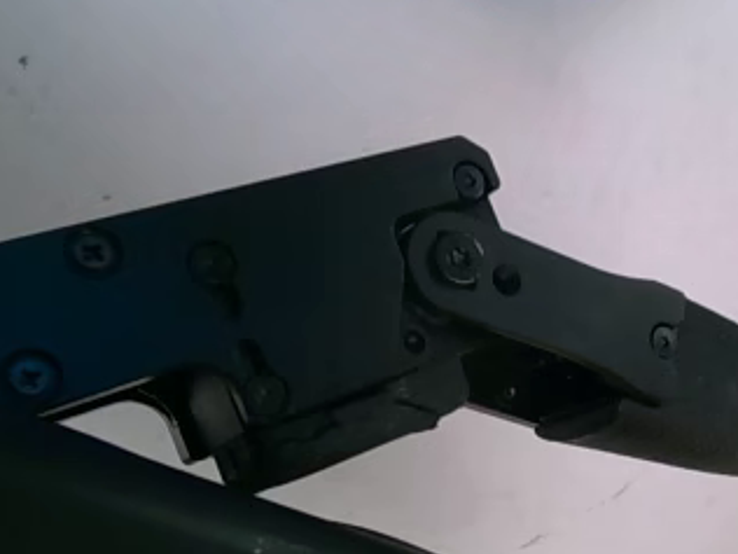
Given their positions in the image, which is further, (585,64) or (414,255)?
(585,64)

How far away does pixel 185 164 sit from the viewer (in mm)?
224

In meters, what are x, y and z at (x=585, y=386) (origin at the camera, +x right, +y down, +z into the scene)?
(0.025, 0.012, 0.102)

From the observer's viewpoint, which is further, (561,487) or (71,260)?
(561,487)

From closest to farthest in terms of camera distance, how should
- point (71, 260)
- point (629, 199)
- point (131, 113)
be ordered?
point (71, 260)
point (131, 113)
point (629, 199)

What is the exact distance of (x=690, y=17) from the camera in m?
0.30

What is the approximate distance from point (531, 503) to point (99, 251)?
29.8cm

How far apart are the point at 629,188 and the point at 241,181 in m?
0.14

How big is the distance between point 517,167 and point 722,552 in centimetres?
30.3

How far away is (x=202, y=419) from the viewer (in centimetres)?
8.4

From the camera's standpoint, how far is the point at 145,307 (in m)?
0.08

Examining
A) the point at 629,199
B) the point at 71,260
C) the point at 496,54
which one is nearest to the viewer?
the point at 71,260

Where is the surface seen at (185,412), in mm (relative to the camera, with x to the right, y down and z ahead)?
(-16, 12, 84)

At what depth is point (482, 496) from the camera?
0.33 metres

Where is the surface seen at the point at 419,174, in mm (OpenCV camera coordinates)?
(5, -10, 91)

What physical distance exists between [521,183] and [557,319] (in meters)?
0.20

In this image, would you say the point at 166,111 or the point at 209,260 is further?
the point at 166,111

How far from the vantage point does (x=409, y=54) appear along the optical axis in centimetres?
24.6

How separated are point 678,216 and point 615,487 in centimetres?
12.2

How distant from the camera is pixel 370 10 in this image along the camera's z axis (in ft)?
0.77

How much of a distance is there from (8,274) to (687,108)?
287 millimetres

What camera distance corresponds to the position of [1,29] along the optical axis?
19.3 centimetres

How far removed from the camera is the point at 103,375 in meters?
0.07
